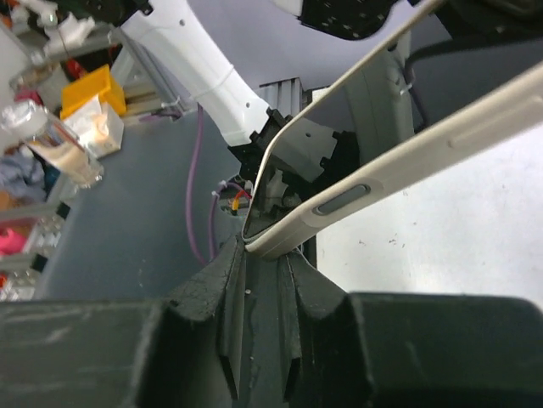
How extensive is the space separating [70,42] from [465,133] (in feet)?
4.634

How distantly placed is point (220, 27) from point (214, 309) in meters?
0.699

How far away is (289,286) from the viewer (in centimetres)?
8.9

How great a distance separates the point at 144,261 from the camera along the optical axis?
578mm

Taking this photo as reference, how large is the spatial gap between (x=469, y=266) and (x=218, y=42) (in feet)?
1.982

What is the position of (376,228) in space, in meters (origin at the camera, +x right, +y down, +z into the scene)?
(0.154, 0.037, 0.484)

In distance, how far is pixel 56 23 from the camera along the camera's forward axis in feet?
3.730

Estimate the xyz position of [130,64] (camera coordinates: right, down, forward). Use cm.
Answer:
(-42.3, -41.9, 100.4)

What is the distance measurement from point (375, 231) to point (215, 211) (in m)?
0.273

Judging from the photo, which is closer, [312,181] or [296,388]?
[296,388]

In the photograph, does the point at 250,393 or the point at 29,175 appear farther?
the point at 29,175

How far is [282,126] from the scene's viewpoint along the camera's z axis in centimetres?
46.8

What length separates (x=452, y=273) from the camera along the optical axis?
41.9 cm

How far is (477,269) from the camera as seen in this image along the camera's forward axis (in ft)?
1.351

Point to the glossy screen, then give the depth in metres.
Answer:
(339, 144), 0.123 metres

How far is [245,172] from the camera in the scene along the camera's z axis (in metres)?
0.502

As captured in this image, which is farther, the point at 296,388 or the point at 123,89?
the point at 123,89

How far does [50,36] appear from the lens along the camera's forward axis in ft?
3.869
